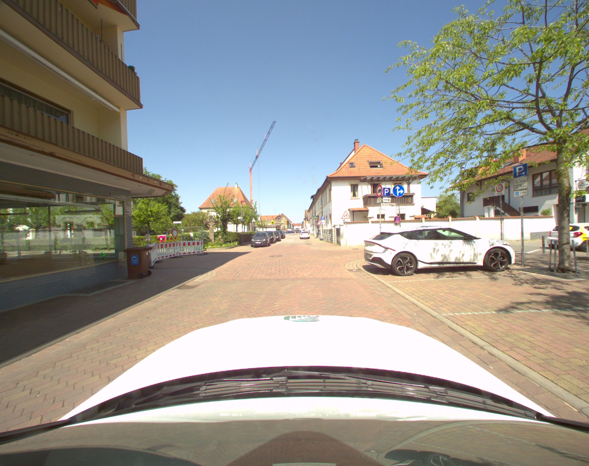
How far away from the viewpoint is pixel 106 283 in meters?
6.84

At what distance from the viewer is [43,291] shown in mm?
5323

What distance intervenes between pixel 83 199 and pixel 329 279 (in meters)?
8.84

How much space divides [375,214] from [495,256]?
576 inches

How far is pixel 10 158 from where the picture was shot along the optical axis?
4.58 metres

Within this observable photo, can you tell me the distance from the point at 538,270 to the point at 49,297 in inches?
527

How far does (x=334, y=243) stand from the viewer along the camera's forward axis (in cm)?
2143

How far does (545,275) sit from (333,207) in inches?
686

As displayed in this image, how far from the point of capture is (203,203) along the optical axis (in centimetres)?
5715

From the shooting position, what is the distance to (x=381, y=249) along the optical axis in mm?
7212

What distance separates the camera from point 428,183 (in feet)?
25.6

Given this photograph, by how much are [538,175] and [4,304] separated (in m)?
35.0

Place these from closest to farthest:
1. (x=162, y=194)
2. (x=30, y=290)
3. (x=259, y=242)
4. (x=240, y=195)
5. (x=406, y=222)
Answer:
(x=30, y=290) < (x=162, y=194) < (x=406, y=222) < (x=259, y=242) < (x=240, y=195)

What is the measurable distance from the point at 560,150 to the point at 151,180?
12042 mm

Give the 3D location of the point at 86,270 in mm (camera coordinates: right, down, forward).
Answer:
(-6157, 1103, 6399)

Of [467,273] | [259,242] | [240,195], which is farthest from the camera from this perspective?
[240,195]

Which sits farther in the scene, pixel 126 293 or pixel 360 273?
pixel 360 273

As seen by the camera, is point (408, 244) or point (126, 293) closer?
point (126, 293)

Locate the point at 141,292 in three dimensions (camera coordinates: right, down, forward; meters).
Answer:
(-4.21, 1.59, 5.89)

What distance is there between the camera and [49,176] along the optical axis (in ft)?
18.3

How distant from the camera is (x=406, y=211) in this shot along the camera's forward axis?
2129cm

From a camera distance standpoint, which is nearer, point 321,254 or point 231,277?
point 231,277

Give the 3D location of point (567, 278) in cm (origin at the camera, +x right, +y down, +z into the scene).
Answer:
(691, 118, 567)
